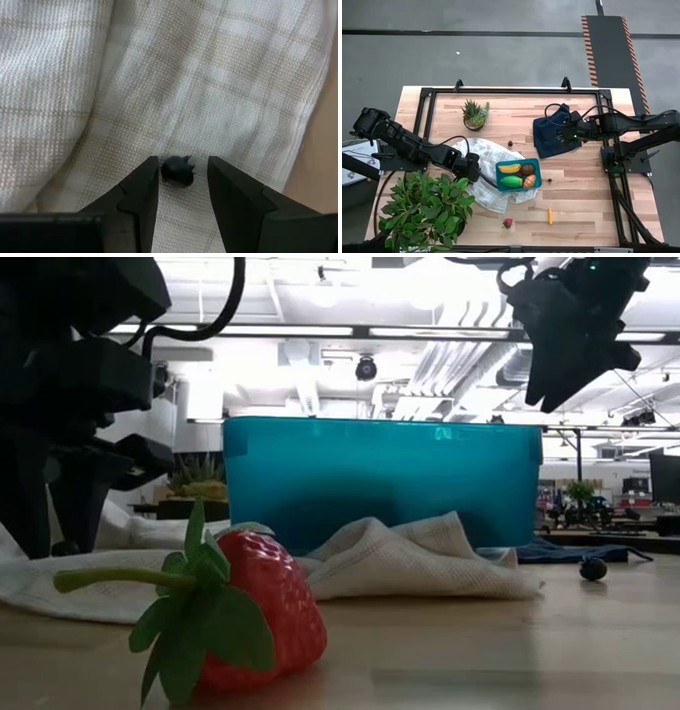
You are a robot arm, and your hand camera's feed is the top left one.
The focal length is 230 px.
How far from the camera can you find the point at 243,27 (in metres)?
0.118

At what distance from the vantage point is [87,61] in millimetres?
97

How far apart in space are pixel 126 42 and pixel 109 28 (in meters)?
0.010

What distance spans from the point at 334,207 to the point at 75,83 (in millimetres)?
146

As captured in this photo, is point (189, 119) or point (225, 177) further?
point (189, 119)

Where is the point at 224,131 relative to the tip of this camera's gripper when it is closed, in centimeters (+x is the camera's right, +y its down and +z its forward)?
(1.9, -1.7, 0.6)

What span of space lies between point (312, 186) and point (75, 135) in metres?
0.123

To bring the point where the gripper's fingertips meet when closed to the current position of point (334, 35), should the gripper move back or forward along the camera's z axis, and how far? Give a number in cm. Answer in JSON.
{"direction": "forward", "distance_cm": 1.9}

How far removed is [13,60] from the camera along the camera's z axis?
0.297ft

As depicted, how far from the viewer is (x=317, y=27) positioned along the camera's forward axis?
0.118 m

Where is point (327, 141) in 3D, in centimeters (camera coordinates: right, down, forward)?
(8.7, 0.8, 12.5)

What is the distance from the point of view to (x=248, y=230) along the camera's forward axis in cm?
6.7

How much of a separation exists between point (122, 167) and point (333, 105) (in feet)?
0.389

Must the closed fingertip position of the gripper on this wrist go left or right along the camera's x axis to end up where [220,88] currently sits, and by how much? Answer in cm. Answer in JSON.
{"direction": "right", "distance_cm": 1.8}

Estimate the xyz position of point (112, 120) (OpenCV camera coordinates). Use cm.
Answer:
(-2.6, -0.3, 10.6)

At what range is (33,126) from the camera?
0.088 metres

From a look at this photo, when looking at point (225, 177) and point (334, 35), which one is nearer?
point (225, 177)

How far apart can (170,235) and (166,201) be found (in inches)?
0.65

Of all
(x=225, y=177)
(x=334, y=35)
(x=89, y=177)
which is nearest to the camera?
(x=225, y=177)

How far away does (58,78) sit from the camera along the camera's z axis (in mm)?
92

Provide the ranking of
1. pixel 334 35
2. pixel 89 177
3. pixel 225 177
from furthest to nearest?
pixel 334 35
pixel 89 177
pixel 225 177

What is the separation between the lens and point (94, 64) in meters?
0.099

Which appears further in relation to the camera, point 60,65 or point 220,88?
point 220,88

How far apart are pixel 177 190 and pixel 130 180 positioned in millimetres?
39

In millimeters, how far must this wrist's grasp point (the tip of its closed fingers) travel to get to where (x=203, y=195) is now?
16

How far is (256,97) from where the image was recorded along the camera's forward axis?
11.9 cm

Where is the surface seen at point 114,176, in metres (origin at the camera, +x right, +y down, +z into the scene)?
(-0.025, 0.024, 0.107)
